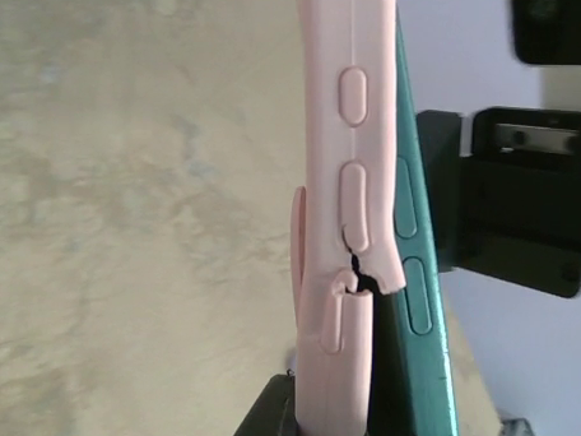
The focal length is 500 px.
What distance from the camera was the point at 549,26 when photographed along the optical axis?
0.161 metres

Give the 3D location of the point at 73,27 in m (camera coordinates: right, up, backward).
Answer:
(-0.156, 0.137, -0.367)

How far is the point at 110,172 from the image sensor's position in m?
0.342

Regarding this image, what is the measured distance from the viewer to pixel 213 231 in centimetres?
39.7

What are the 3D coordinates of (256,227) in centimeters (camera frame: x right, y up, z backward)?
(-2.9, -0.9, -43.9)

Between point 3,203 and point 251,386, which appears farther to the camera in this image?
point 251,386

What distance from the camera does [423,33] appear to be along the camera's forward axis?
29.01 inches

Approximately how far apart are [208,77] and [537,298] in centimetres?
56.3

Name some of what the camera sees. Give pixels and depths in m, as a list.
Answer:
- case (342,240): 0.067 m
- phone (412,251): 0.075 m

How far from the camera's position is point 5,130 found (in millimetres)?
297

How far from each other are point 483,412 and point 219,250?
478 mm

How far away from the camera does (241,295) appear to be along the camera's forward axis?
393 mm

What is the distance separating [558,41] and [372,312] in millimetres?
140

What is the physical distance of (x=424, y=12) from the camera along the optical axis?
28.74 inches

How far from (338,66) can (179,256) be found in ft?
1.021

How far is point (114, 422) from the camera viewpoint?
278 millimetres

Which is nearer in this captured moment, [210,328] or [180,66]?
[210,328]

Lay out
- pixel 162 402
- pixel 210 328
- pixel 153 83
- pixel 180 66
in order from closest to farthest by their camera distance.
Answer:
pixel 162 402 → pixel 210 328 → pixel 153 83 → pixel 180 66
